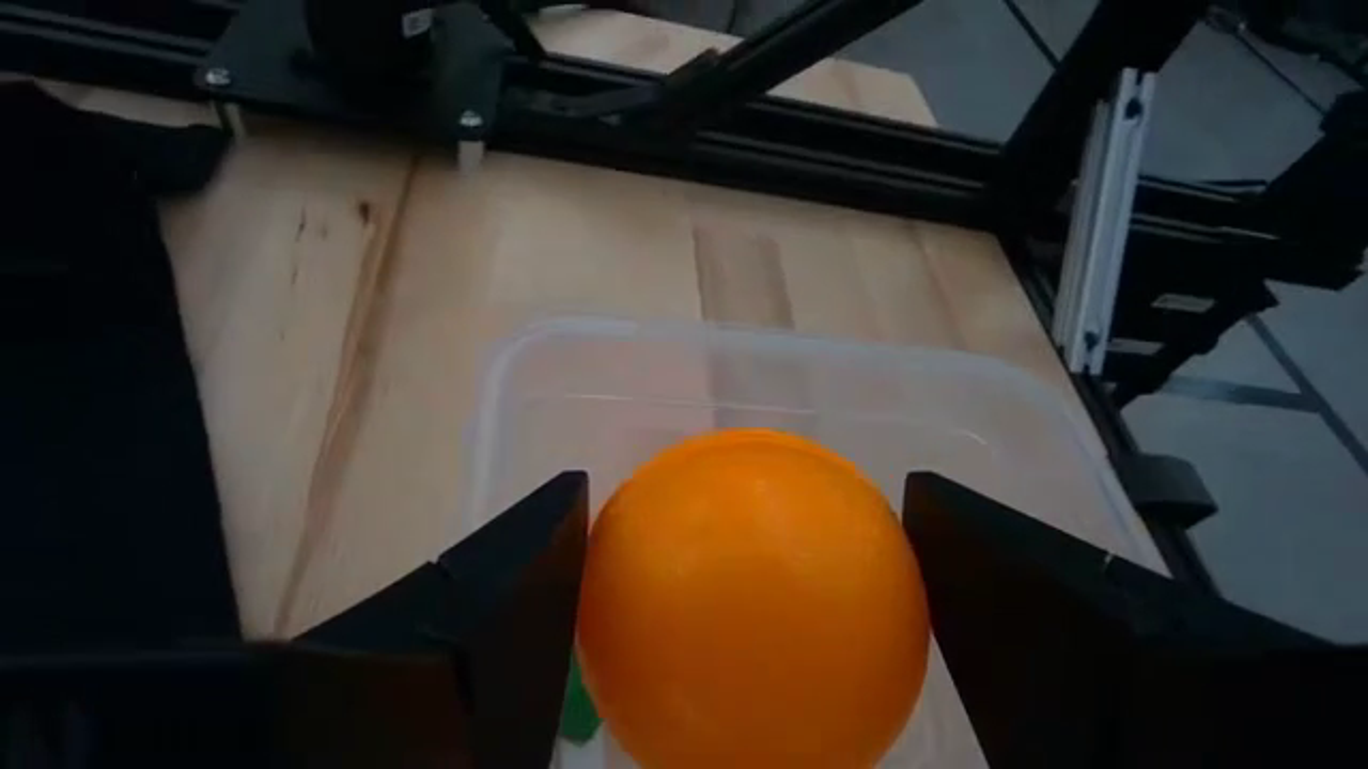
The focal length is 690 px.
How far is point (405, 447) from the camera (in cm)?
23.8
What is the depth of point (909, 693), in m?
0.09
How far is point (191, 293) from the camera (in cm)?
25.5
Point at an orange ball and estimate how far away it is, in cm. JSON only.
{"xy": [757, 629], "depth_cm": 8.8}
